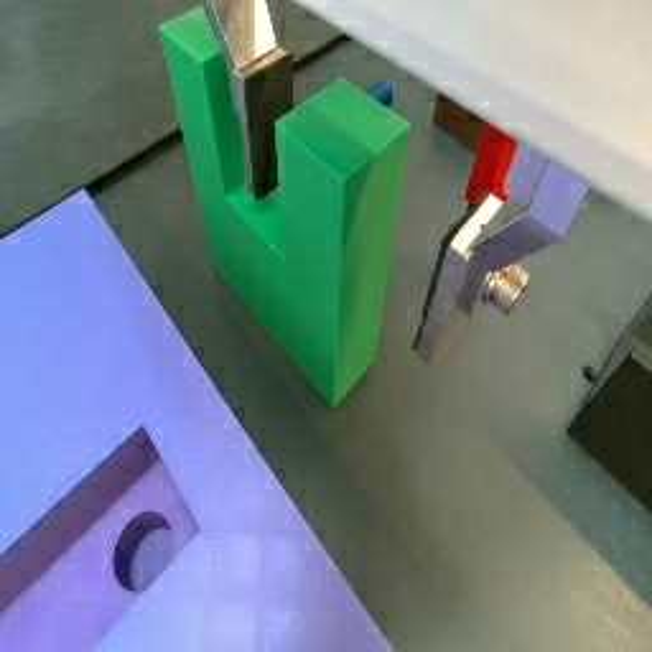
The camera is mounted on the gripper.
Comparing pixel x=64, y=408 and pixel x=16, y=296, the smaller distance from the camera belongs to pixel x=64, y=408.
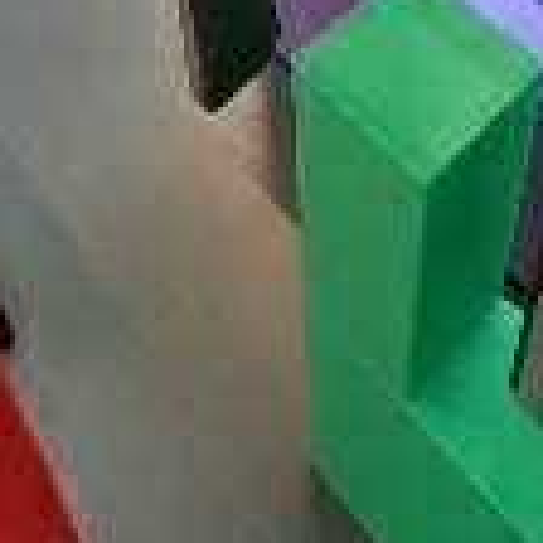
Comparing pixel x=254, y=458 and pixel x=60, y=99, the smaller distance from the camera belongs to pixel x=254, y=458.
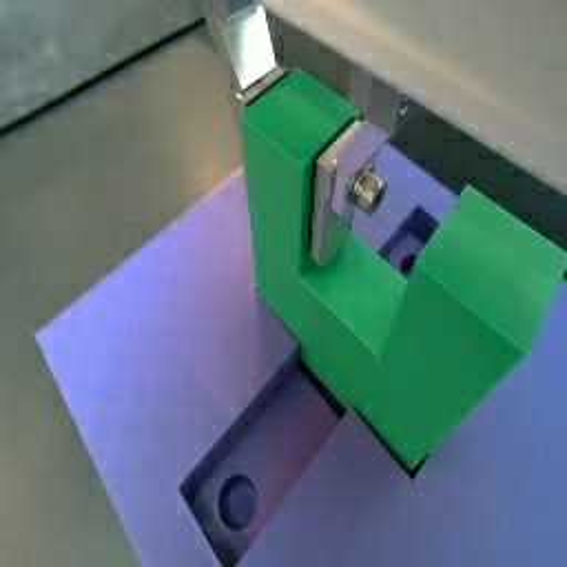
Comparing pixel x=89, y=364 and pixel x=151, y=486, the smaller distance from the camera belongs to pixel x=151, y=486.
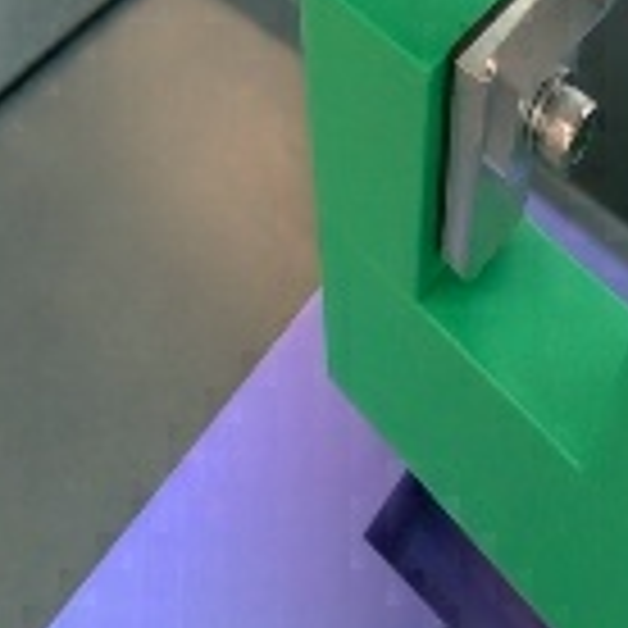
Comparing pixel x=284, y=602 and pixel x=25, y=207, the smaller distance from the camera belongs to pixel x=284, y=602.
